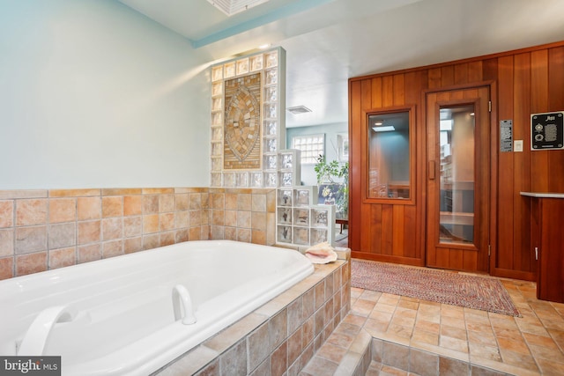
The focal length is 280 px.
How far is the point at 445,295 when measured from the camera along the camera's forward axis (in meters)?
2.33

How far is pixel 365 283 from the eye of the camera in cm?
264

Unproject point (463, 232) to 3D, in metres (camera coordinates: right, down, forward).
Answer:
(1.96, 0.48, 3.01)

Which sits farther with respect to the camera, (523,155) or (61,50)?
(523,155)

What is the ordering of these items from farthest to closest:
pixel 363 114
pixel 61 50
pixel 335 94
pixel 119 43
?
1. pixel 335 94
2. pixel 363 114
3. pixel 119 43
4. pixel 61 50

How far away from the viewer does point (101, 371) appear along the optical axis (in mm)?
701

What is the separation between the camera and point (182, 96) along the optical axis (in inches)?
96.1

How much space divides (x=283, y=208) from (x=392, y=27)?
184 centimetres

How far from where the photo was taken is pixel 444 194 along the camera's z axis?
10.1ft

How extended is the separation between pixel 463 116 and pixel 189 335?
132 inches

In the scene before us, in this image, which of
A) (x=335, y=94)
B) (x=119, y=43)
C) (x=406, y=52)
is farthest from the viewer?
(x=335, y=94)

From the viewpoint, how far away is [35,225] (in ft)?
5.09

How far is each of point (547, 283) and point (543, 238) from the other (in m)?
0.36

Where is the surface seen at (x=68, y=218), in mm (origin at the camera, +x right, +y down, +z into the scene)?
(-1297, 187, 1686)

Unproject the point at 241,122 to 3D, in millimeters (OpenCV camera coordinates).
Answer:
(-372, -605, 2578)

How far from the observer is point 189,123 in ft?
8.30

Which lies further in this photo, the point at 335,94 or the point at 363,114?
the point at 335,94

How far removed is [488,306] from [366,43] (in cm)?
250

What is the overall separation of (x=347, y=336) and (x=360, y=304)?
55 centimetres

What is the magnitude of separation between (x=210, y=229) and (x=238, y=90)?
4.44ft

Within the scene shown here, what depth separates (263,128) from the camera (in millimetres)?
2465

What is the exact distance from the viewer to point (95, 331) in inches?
56.0

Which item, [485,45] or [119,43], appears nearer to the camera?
[119,43]
